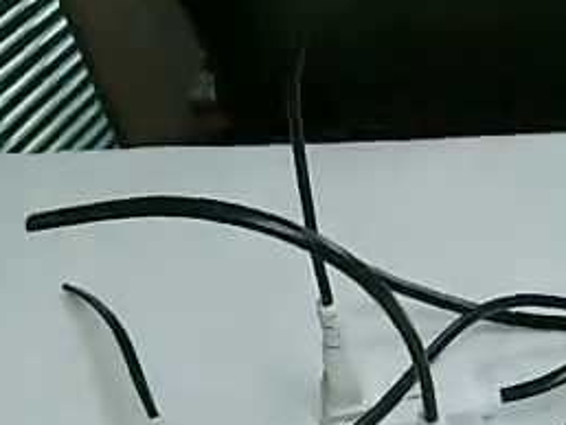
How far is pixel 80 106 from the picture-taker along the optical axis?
4.161ft

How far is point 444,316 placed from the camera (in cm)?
35.8

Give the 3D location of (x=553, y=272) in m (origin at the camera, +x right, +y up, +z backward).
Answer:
(0.101, -0.022, -0.362)

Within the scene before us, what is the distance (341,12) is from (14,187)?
0.27m

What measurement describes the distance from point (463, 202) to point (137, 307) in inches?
5.63

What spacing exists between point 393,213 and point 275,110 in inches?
16.04

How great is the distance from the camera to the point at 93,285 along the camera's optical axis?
431mm

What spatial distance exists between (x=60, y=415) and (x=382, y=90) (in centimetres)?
42.3

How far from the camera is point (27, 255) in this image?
46.5 centimetres

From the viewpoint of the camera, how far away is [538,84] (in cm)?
68.3

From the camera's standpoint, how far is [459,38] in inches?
26.49

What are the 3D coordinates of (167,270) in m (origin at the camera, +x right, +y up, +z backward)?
(-0.049, -0.025, -0.427)

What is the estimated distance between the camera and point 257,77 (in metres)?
0.82

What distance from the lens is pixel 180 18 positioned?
1111 mm

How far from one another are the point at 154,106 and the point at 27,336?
2.554ft

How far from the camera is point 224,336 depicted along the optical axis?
0.38 meters

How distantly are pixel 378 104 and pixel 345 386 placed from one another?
1.513 feet

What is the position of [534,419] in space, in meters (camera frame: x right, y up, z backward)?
(0.080, -0.066, -0.306)
